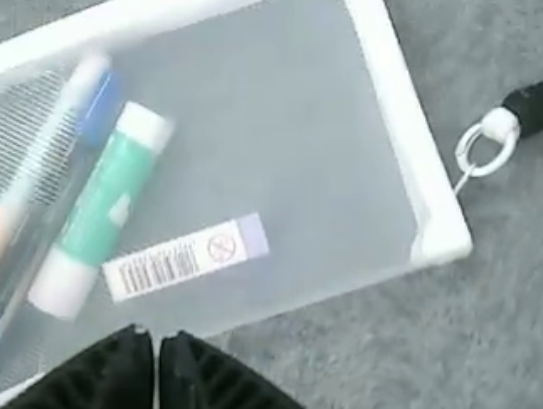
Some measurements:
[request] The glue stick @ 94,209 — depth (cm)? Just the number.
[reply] 27
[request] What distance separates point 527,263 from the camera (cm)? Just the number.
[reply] 29
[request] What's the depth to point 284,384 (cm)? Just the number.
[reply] 28
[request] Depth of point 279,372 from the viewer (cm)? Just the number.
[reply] 28
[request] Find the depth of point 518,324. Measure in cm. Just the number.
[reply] 29
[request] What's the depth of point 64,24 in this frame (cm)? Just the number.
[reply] 28
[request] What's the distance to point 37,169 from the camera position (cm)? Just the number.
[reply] 28
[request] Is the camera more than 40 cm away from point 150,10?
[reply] no
